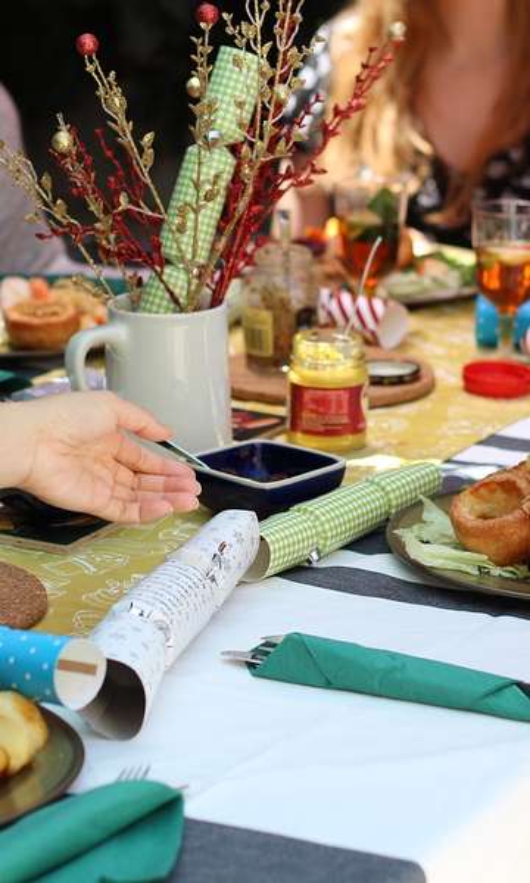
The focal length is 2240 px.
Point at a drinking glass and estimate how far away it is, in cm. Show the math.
Position in the image: (370, 222)
Edge pixels: (368, 293), (371, 171)
Span in pixels = √((371 - 368)² + (293 - 171)²) = 122 px
Actual span ≈ 13.4 cm
Distance = focal length · actual span / span in pixels = 2240 · 13.4 / 122 = 246.0 cm
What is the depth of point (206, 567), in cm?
153.8
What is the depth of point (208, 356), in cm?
186.8
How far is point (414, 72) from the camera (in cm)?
333.0
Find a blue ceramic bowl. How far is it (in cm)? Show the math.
Position in the image: (265, 476)
Edge pixels: (199, 480), (343, 471)
Span in pixels = √((343 - 199)² + (480 - 471)²) = 144 px
Actual span ≈ 11.4 cm
Distance = focal length · actual span / span in pixels = 2240 · 11.4 / 144 = 177.3 cm
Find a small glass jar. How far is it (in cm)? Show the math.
Position in the image: (277, 303)
Edge pixels: (262, 370), (292, 245)
Span in pixels = √((292 - 262)² + (370 - 245)²) = 129 px
Actual span ≈ 12.5 cm
Distance = focal length · actual span / span in pixels = 2240 · 12.5 / 129 = 217.1 cm
